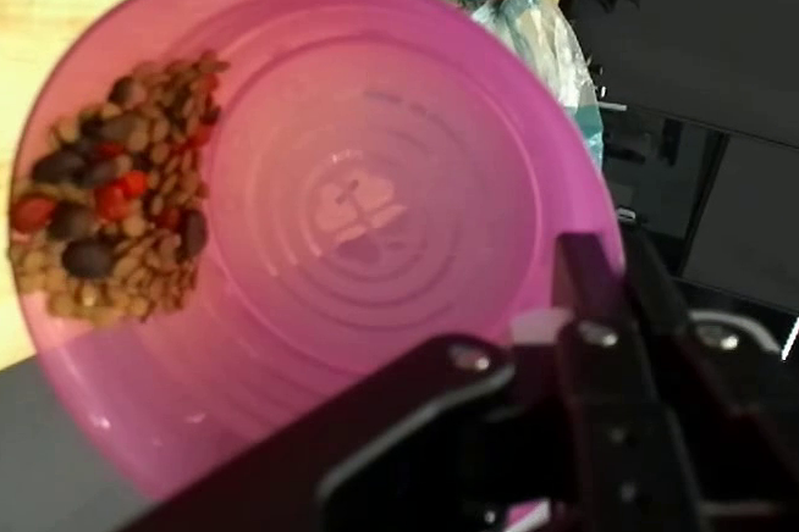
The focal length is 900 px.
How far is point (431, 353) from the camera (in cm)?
11.9
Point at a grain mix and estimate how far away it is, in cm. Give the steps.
Location: (111, 190)
Edge pixels: (97, 324), (125, 76)
Span in pixels = sqrt((125 - 97)^2 + (324 - 76)^2) = 250 px
Real span: about 4.9 cm
Depth = focal length * real span / span in pixels = 900 * 4.9 / 250 = 17.6 cm
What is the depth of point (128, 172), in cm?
17.4
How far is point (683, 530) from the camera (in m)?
0.081
